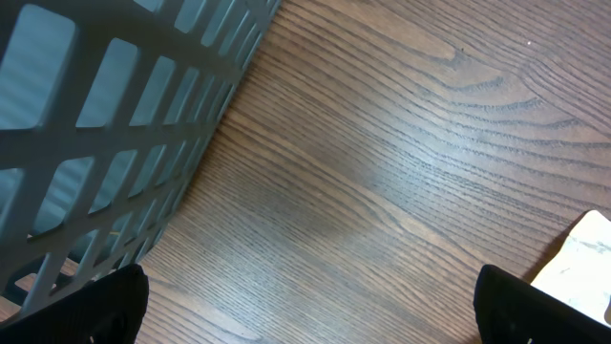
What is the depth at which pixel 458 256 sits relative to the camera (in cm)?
24.7

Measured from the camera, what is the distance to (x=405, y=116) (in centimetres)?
23.7

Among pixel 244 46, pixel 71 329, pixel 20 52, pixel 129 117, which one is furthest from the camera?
pixel 20 52

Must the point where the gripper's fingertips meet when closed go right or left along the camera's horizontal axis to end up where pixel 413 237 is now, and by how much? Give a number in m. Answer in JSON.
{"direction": "right", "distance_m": 0.086}

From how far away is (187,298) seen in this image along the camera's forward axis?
0.906ft

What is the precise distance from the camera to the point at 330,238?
255mm

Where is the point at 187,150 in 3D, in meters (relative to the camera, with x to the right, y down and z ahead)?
(-0.076, -0.014, 0.196)

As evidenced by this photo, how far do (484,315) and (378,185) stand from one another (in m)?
0.17

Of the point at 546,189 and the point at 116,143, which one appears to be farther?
the point at 546,189

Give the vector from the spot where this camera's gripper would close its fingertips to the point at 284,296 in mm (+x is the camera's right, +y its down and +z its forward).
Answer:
(-19, 73, 171)

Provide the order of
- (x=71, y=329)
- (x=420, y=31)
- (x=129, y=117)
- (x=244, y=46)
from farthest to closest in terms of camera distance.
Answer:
(x=420, y=31), (x=244, y=46), (x=129, y=117), (x=71, y=329)

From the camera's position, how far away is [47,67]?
0.831 feet

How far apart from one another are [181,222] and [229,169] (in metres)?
0.06

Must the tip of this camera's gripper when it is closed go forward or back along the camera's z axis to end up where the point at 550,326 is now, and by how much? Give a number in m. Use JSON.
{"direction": "back", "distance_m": 0.033}

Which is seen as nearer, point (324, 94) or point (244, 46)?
point (244, 46)

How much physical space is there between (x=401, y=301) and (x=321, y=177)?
0.12 m

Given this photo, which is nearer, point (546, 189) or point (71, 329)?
point (71, 329)

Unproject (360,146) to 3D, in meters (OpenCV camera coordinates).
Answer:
(0.041, -0.021, 0.243)

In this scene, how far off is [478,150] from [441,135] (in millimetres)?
31

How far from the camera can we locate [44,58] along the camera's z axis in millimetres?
252

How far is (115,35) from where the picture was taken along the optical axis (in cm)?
7.8

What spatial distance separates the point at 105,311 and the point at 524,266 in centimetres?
28.0

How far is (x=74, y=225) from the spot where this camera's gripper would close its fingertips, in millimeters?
84

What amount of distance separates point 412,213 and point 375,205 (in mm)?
30

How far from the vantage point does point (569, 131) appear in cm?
22.7

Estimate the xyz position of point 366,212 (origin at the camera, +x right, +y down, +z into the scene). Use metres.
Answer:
(0.047, 0.032, 0.250)

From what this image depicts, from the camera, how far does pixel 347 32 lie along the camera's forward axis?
0.23 m
